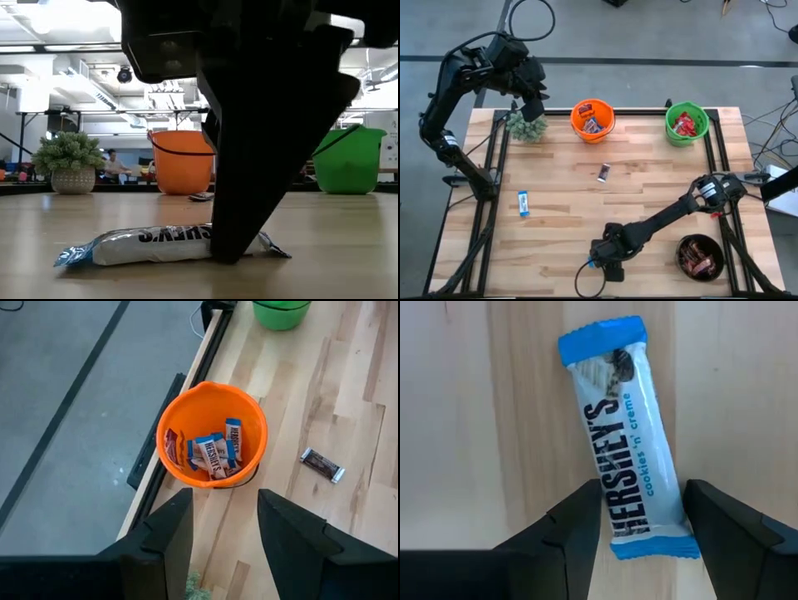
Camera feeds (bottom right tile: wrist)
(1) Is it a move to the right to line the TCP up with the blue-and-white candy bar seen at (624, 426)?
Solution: no
